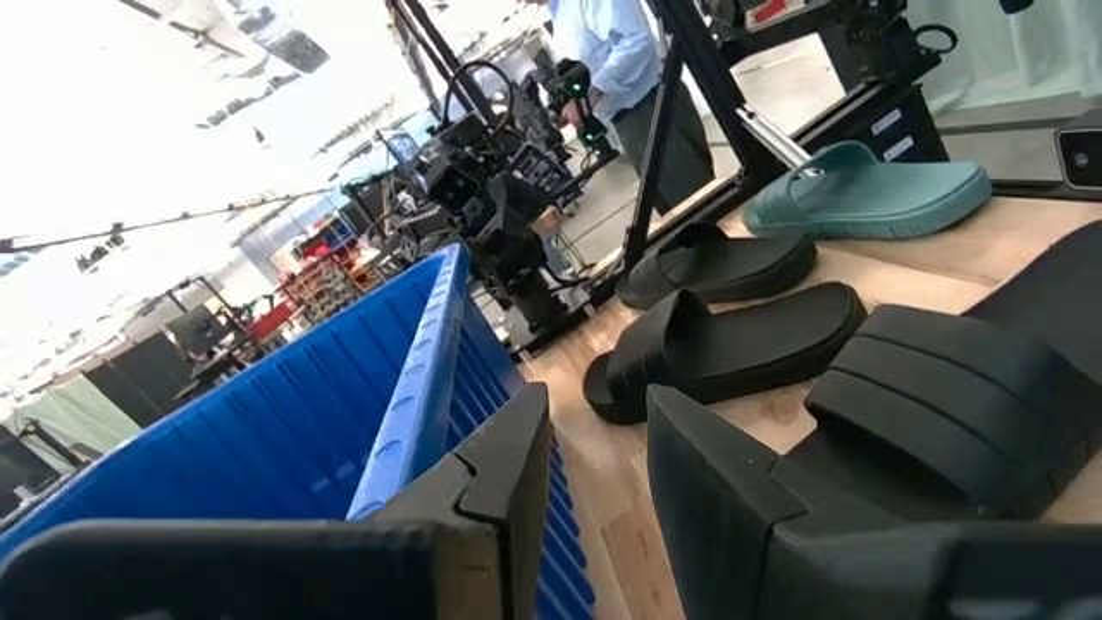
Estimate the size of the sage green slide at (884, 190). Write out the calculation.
Physical size ≈ 21.2 cm
Edges: (763, 190), (990, 190)
Size in the image = 990 - 763 = 227 px
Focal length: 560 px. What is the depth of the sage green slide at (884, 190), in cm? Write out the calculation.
Depth = focal length · physical size / size in the image = 560 · 21.2 / 227 = 52.3 cm
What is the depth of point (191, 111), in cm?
506.0
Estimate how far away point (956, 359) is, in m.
0.27
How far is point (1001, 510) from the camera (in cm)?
24.7
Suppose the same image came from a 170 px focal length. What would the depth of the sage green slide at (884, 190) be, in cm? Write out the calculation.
Depth = focal length · physical size / size in the image = 170 · 21.2 / 227 = 15.9 cm
